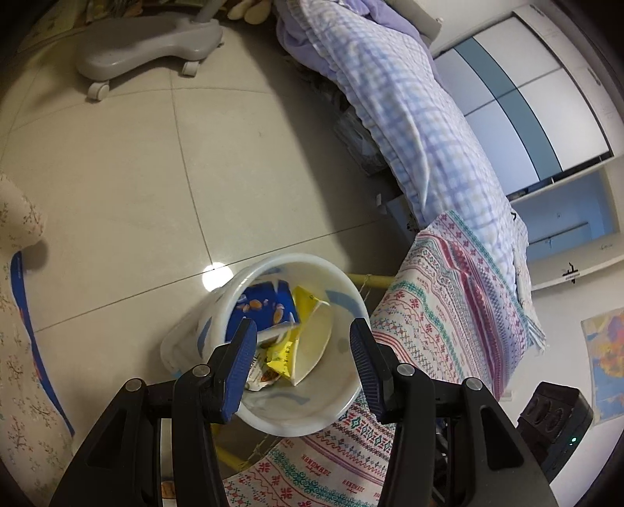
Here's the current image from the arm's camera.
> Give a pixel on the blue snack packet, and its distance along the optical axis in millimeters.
(257,304), 279 millimeters
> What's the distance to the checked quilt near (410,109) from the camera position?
482 millimeters, roughly.
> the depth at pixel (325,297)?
About 292 millimeters.
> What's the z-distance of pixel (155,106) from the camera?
Somewhere near 464 millimeters.
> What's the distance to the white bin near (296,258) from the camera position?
The white bin near (296,258) sits about 235 millimeters away.
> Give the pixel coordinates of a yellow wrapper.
(307,302)
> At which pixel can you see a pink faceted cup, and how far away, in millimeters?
I can't answer that: there isn't a pink faceted cup in the photo.
